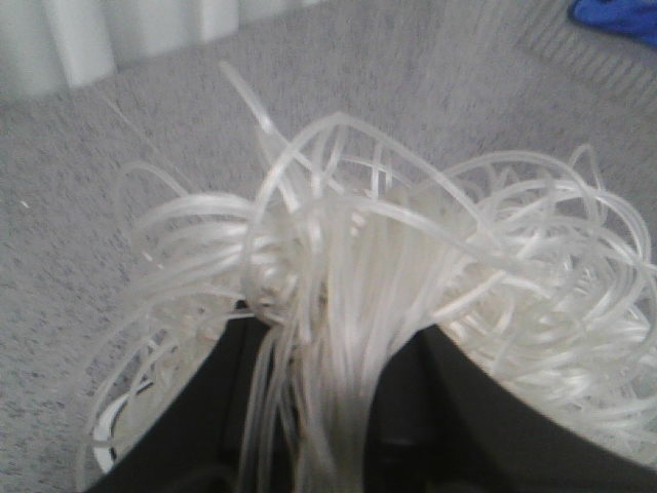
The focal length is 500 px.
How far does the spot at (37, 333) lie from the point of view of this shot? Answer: 28.2 centimeters
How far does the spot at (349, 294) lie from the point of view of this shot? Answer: 10.0 centimeters
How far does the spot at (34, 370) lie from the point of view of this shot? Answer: 26.9 centimeters
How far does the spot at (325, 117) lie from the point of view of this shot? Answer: 43.2 centimeters
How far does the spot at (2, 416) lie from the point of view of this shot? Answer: 25.2 centimeters
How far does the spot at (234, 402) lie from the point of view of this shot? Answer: 7.9 centimeters
